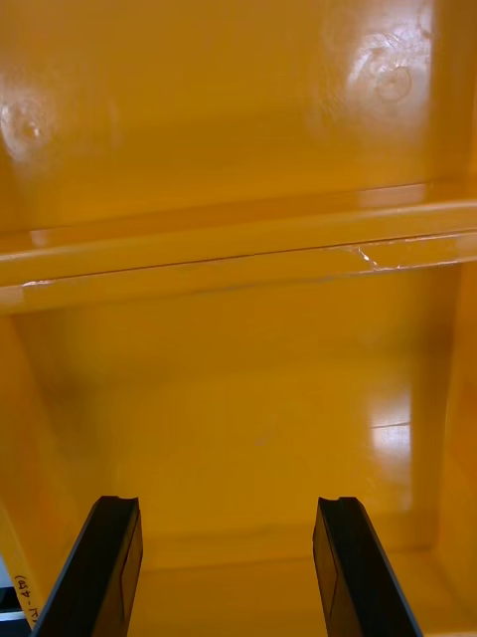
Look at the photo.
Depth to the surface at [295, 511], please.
about 32.6 cm

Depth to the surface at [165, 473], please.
about 31.1 cm

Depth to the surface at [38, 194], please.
about 23.9 cm

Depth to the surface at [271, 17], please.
about 20.8 cm

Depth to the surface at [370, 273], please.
about 19.2 cm

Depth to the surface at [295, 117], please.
about 22.6 cm

